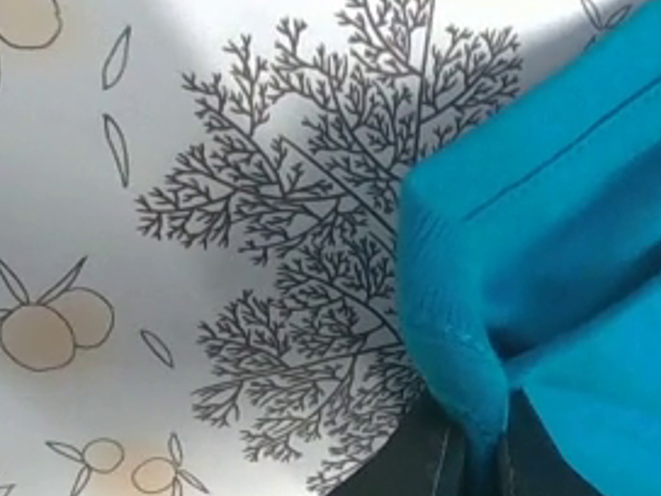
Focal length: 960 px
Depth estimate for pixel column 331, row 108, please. around 5.3 in
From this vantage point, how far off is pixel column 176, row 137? around 5.2 in
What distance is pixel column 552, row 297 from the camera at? around 6.1 in
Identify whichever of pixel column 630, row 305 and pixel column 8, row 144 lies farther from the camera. pixel column 630, row 305
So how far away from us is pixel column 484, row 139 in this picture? around 5.4 in
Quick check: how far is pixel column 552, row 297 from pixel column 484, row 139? around 1.3 in
